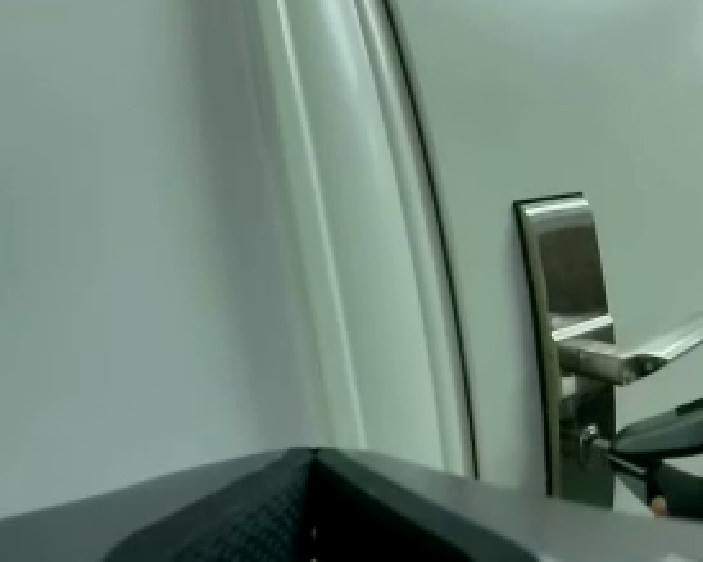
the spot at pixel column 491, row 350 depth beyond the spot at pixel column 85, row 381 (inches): 2.2
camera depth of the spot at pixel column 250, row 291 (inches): 9.6
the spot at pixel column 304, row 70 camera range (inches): 9.1
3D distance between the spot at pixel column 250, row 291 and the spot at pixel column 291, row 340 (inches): 1.6
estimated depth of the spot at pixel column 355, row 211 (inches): 9.6
